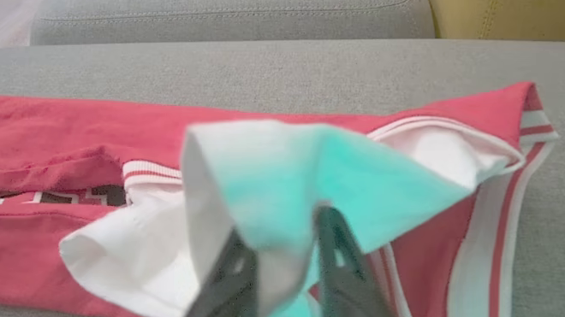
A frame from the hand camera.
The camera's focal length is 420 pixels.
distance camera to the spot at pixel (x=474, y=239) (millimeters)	182
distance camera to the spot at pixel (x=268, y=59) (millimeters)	343
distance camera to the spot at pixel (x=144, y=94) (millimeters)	303
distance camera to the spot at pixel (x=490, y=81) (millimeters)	292
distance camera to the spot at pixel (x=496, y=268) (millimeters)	172
